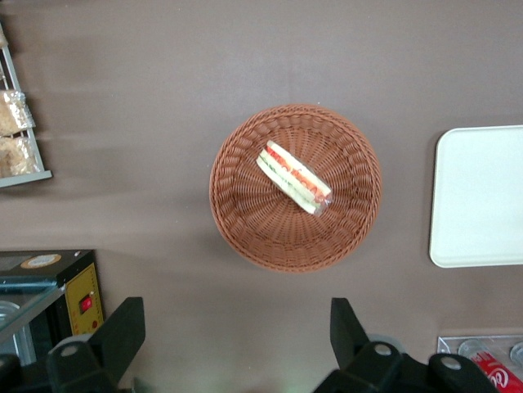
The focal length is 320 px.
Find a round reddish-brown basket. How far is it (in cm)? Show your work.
Position in the image: (245, 221)
Edge pixels: (209, 188), (380, 188)
Size in the image = 380 - 209 = 171 px
Physical size ≈ 29.3 cm
Distance = focal length * physical size / size in the image = 320 * 29.3 / 171 = 54.8 cm
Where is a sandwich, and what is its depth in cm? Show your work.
Position in the image: (292, 178)
Edge pixels: (282, 191), (304, 165)
Size in the image = sqrt((304 - 282)^2 + (191 - 165)^2) = 34 px
Physical size ≈ 5.4 cm
Distance = focal length * physical size / size in the image = 320 * 5.4 / 34 = 50.8 cm
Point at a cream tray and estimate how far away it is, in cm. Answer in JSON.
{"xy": [481, 196], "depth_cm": 59.4}
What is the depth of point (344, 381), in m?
0.083
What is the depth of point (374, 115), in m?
0.568
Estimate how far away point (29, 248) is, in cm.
63.2
